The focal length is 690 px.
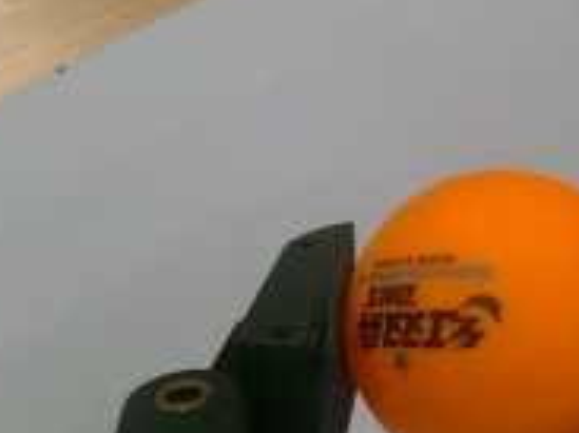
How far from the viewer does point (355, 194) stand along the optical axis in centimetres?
29.3

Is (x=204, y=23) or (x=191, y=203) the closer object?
(x=191, y=203)

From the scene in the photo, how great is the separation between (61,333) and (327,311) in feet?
0.642

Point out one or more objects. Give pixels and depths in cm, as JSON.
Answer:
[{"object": "orange ping-pong ball", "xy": [504, 323], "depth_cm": 7.7}]

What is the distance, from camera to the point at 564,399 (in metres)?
0.075

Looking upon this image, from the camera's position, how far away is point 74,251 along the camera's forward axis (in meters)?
0.278

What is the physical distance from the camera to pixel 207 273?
0.271 m

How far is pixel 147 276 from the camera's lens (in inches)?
10.67

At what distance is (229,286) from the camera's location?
0.268 meters

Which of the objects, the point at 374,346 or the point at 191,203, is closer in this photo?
the point at 374,346

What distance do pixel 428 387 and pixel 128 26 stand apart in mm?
339

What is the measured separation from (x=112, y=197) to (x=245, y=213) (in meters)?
0.052

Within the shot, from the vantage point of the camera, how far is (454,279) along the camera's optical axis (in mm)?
81

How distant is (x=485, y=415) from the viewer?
7.8cm

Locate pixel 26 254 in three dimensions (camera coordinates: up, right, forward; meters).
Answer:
(-0.015, -0.095, 0.278)

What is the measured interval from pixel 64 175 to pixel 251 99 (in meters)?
0.085

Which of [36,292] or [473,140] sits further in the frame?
[473,140]

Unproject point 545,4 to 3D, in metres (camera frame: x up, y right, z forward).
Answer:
(0.117, 0.141, 0.367)
